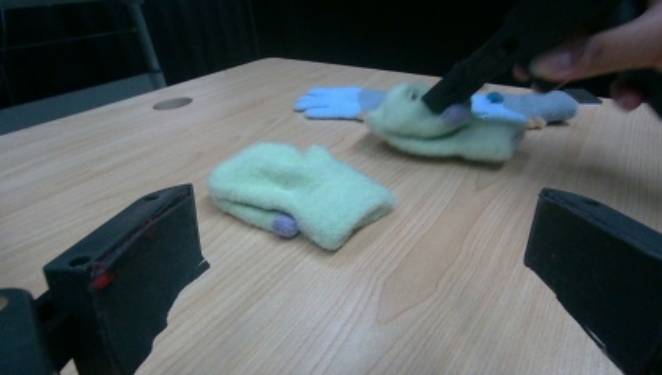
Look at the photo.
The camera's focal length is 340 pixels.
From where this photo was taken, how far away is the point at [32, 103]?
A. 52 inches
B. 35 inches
A
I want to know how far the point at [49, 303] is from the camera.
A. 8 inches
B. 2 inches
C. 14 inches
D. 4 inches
B
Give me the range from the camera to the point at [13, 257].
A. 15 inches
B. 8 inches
B
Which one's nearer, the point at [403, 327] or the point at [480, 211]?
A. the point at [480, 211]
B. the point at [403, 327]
B
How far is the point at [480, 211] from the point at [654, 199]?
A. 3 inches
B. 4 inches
B
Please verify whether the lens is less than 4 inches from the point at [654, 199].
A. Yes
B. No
B
